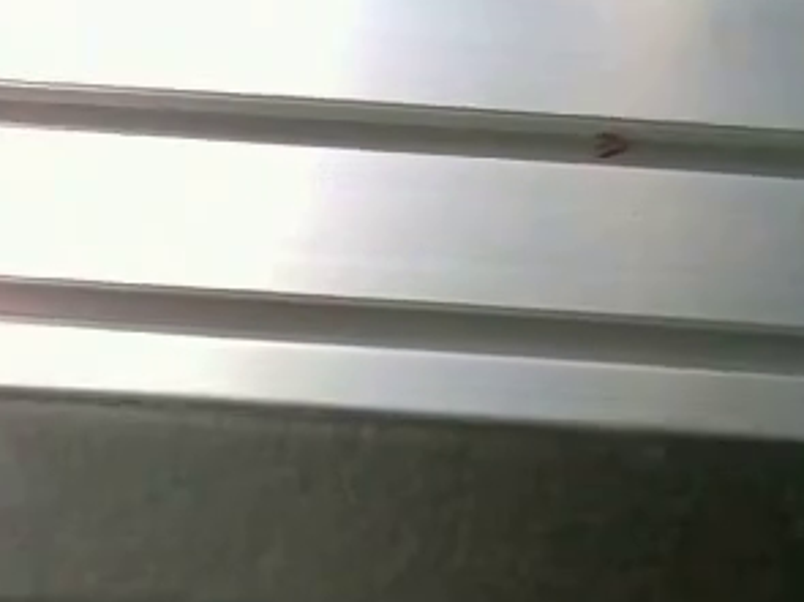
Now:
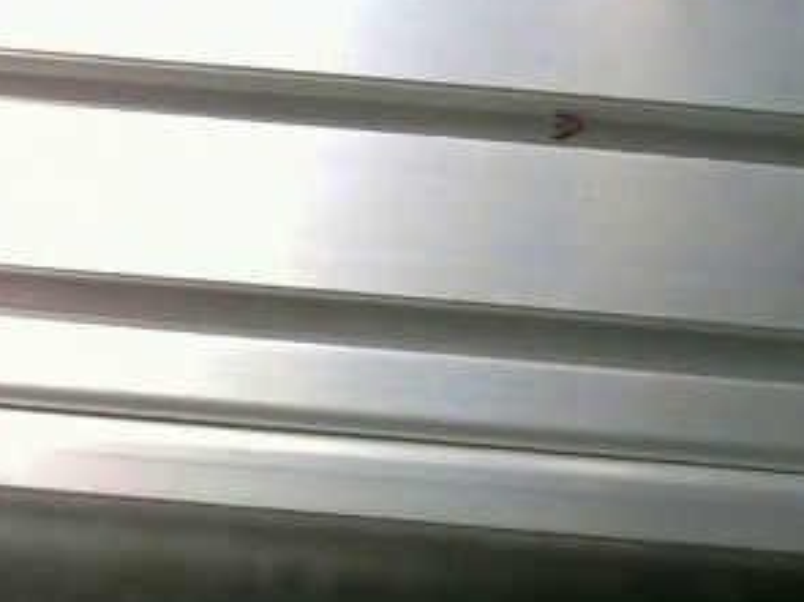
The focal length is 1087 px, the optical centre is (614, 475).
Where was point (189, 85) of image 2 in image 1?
[260, 116]
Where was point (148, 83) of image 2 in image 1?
[223, 114]
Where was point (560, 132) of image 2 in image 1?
[603, 151]
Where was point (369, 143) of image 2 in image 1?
[428, 165]
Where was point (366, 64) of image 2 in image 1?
[423, 93]
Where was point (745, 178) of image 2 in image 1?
[774, 192]
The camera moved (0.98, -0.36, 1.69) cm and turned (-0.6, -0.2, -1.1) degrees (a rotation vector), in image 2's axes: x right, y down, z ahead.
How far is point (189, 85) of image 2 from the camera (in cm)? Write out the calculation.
Match in image 1: (260, 116)
Lens distortion: small
Corrected for the turn = (260, 116) rotated by (0.6, 0.2, 1.1) degrees = (270, 97)
Shift in x = 270 − 189 = 81 px
Pixels from centre = 270 − 614 = -344 px
Depth = (focal length × move right − pixels from centre × move ahead) / shift = (1087 × 0.98 − (-344) × 1.69) / 81 = (1065.26 − (-581.36)) / 81 = 1646.62 / 81 = 20.3 cm
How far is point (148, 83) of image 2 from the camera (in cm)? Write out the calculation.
Match in image 1: (223, 114)
Lens distortion: small
Corrected for the turn = (223, 114) rotated by (0.6, 0.2, 1.1) degrees = (233, 94)
Shift in x = 233 − 148 = 85 px
Pixels from centre = 233 − 614 = -381 px
Depth = (focal length × move right − pixels from centre × move ahead) / shift = (1087 × 0.98 − (-381) × 1.69) / 85 = (1065.26 − (-643.89)) / 85 = 1709.15 / 85 = 20.1 cm
